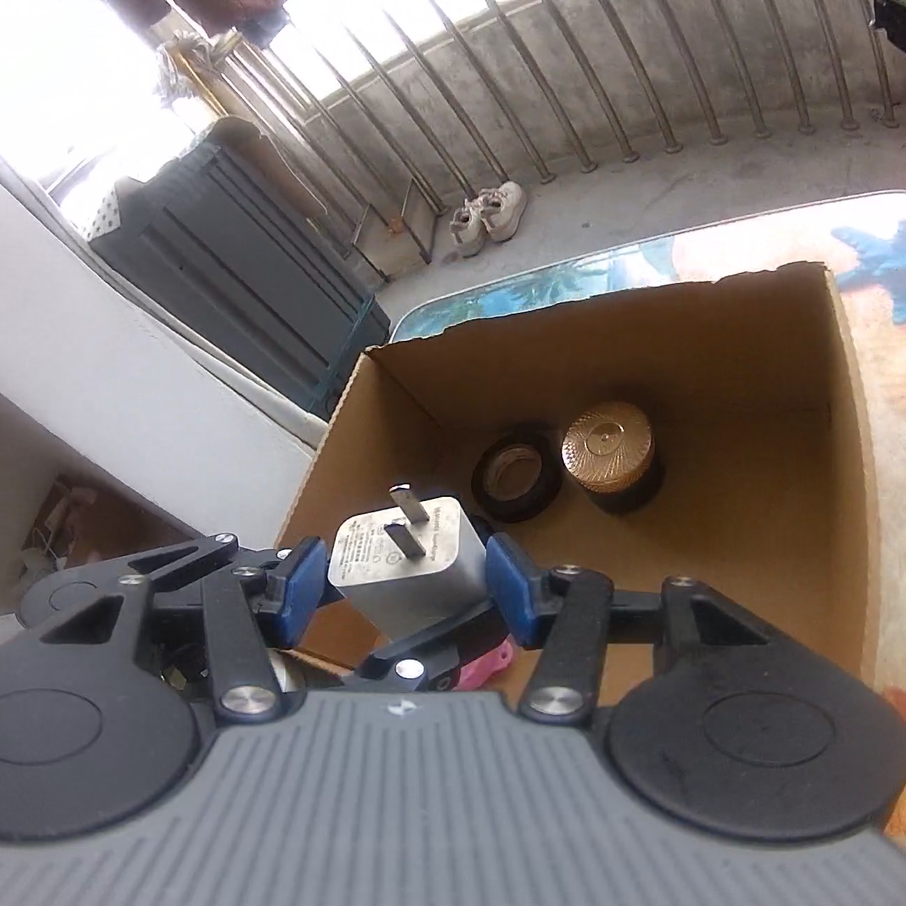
A laser rangefinder at the camera fires one pulse that strikes both the white plug adapter and the ribbed gold lid. Does the reflection off the white plug adapter come back later? no
To slide the ribbed gold lid away from the centre of the photo, which side of it should I push, left or right? left
If the image were rotated a full 360 degrees, which side would the ribbed gold lid be on, right or left? right
Is the sign of range_to(the ribbed gold lid) minus range_to(the white plug adapter) positive or negative? positive
